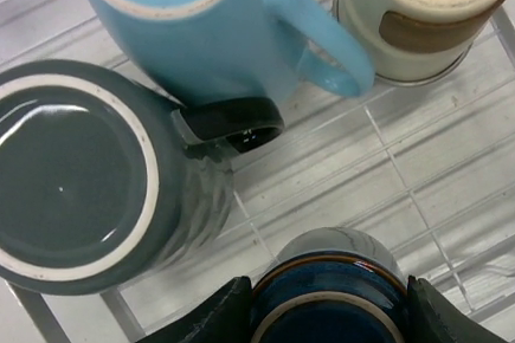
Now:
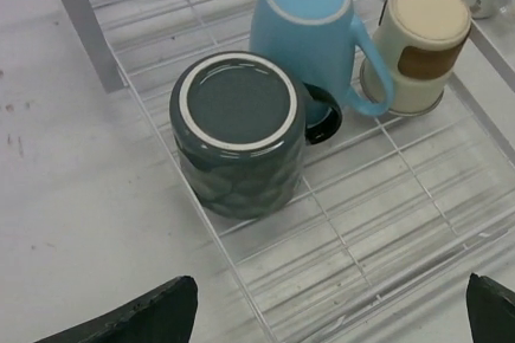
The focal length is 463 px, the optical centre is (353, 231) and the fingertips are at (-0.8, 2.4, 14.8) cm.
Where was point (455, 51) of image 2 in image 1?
[484, 15]
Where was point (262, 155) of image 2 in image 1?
[98, 288]
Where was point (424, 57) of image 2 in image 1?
[420, 29]
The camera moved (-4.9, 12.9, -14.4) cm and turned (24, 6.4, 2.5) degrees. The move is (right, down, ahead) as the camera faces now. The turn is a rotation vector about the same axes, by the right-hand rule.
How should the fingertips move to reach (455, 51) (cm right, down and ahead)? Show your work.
Match in image 1: (484, 15)
Lens distortion: small
Without the rotation = (484, 15) rotated by (-24, -6.4, -2.5) degrees = (415, 222)
Parallax in y = 222 - 51 = 171 px
Pixels from centre = 222 - 231 = -9 px
Depth = (focal length * move down - pixels from centre * move ahead) / parallax = (463 * 12.9 - (-9) * (-14.4)) / 171 = (5972.7 - 129.6) / 171 = 5843.1 / 171 = 34.2 cm
Right of the camera = (x - centre x) * depth / focal length = (455 - 353) * 34.2 / 463 = 7.5 cm
Down from the camera = (y - centre y) * depth / focal length = (51 - 231) * 34.2 / 463 = -13.3 cm
Offset = (right, down, depth) - fingertips = (7.5, -13.3, 34.2) - (-0.8, 2.4, 14.8) = (8.3, -15.7, 19.4) cm
Between the fingers? no
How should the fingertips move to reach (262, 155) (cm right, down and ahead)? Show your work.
Match in image 1: (98, 288)
Lens distortion: small
Without the rotation = (98, 288) rotated by (-24, -6.4, -2.5) degrees = (-19, 541)
Parallax in y = 541 - 155 = 386 px
Pixels from centre = 541 - 231 = 310 px
Depth = (focal length * move down - pixels from centre * move ahead) / parallax = (463 * 12.9 - 310 * (-14.4)) / 386 = (5972.7 - (-4464)) / 386 = 10436.7 / 386 = 27.0 cm
Right of the camera = (x - centre x) * depth / focal length = (262 - 353) * 27.0 / 463 = -5.3 cm
Down from the camera = (y - centre y) * depth / focal length = (155 - 231) * 27.0 / 463 = -4.4 cm
Offset = (right, down, depth) - fingertips = (-5.3, -4.4, 27.0) - (-0.8, 2.4, 14.8) = (-4.5, -6.8, 12.2) cm
Between the fingers? no
